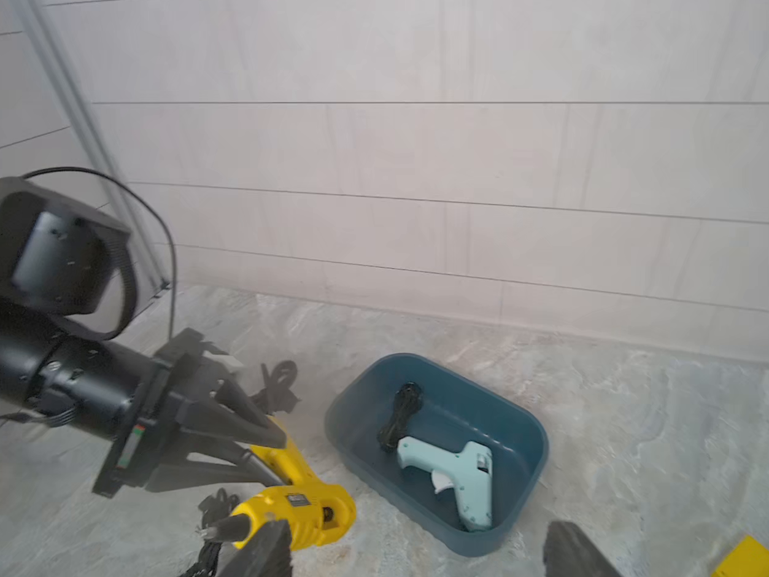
Would rotating the camera to the right push the yellow block at 747,566 further from the centre of view?
No.
Claim one says the yellow block at 747,566 is the smaller object; claim two says the teal storage box at 461,415 is the smaller object. Which is right, claim two or claim one?
Claim one.
Wedging a spacer between the yellow block at 747,566 and the mint glue gun, should it be placed just left or right of the mint glue gun in the image?
Right.
